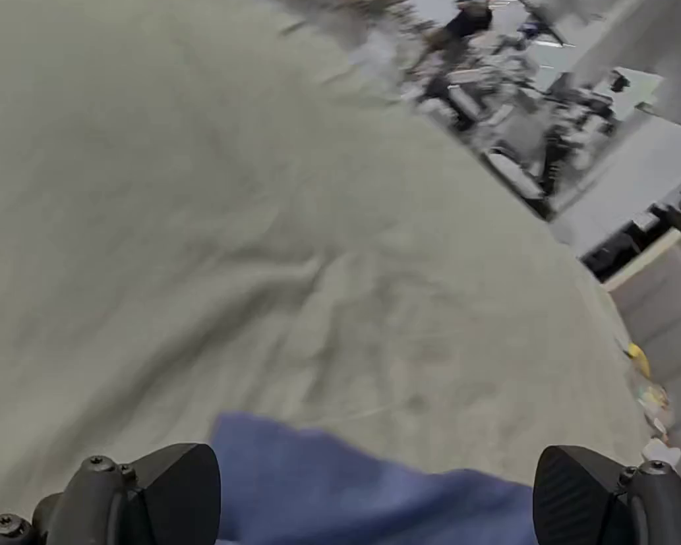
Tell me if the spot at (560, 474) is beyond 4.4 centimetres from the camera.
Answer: yes
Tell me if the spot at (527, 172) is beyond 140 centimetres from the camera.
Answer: yes
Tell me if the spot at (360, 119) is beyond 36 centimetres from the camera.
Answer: yes
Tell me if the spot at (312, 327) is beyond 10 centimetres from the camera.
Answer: yes
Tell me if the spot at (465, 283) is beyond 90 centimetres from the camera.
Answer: no
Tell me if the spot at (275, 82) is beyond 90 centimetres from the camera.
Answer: no
